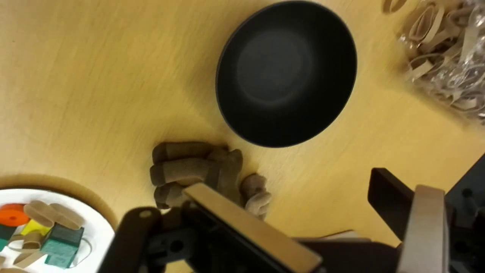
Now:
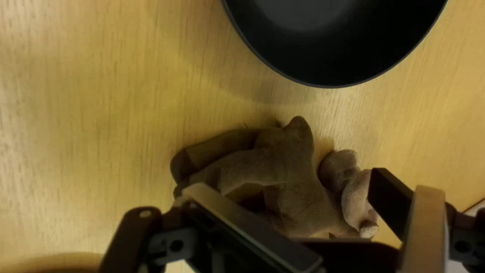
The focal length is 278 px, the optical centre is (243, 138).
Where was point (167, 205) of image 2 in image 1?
[139, 172]
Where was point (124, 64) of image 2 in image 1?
[148, 85]
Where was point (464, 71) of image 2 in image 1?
[348, 153]
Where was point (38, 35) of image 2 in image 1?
[105, 54]
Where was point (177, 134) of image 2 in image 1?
[163, 133]
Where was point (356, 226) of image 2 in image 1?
hidden
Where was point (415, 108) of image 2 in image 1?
[313, 164]
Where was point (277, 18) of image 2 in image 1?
[246, 91]
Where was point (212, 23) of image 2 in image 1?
[208, 80]
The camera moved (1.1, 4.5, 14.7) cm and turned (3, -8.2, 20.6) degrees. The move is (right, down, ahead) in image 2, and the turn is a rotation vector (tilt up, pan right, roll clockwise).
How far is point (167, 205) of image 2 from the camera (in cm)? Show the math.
Match in image 1: (139, 172)
Lens distortion: small
Without the rotation = (139, 172) rotated by (-3, 8.2, -20.6) degrees = (201, 212)
Parallax in x = 201 − 167 = 34 px
Pixels from centre = 201 − 243 = -42 px
Depth = (focal length × move right − pixels from centre × move ahead) / parallax = (278 × 1.1 − (-42) × 14.7) / 34 = (305.8 − (-617.4)) / 34 = 923.2 / 34 = 27.2 cm
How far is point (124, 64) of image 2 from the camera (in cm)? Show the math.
Match in image 1: (148, 85)
Lens distortion: small
Without the rotation = (148, 85) rotated by (-3, 8.2, -20.6) degrees = (181, 130)
Parallax in y = 130 − 64 = 66 px
Pixels from centre = 130 − 138 = -8 px
Depth = (focal length × move down − pixels from centre × move ahead) / parallax = (278 × 4.5 − (-8) × 14.7) / 66 = (1251 − (-117.6)) / 66 = 1368.6 / 66 = 20.7 cm
